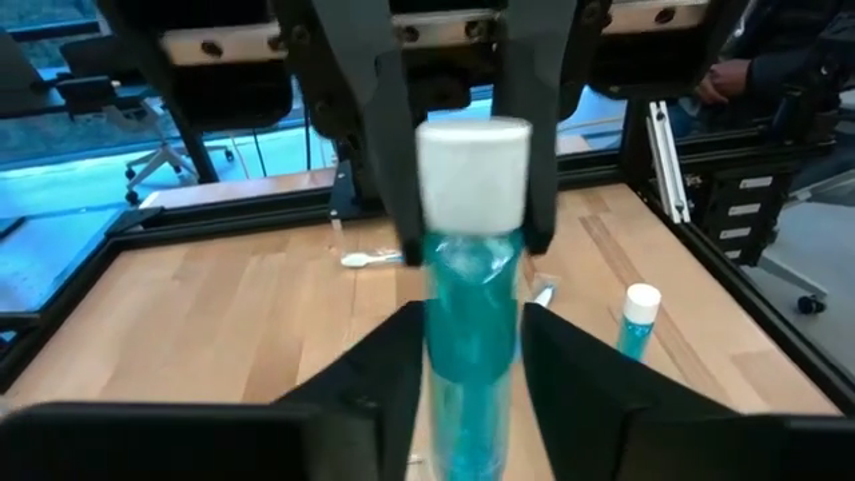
> To bring the blue mouthwash bottle @ x=473, y=151 to the small blue bottle @ x=643, y=301, should the robot move it toward the left or the right side of the image?
right
> Gripper should back off from the blue mouthwash bottle @ x=473, y=151. Down or up in the image?
down
> to bring the small blue bottle @ x=643, y=301 to the blue mouthwash bottle @ x=473, y=151, closer to camera or farther from camera?
closer
> Toward the small blue bottle @ x=643, y=301 in the image: is the blue mouthwash bottle @ x=473, y=151 moved up or down?
down
